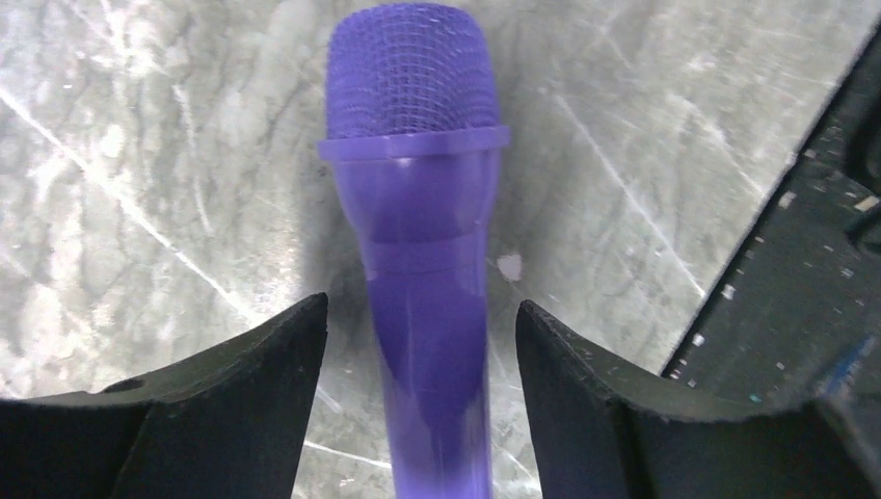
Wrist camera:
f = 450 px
The separation between the fingertips and the purple microphone at (417, 135) measures 67 mm.
